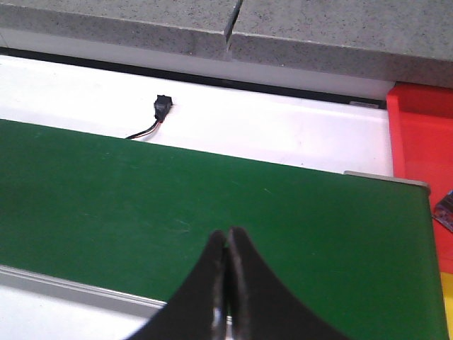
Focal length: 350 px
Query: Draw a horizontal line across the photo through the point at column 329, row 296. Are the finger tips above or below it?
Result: above
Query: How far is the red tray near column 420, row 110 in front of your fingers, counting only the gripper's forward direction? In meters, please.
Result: about 0.366 m
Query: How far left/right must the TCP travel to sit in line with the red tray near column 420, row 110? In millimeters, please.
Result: right: 256 mm
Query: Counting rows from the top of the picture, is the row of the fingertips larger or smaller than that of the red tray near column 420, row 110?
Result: larger
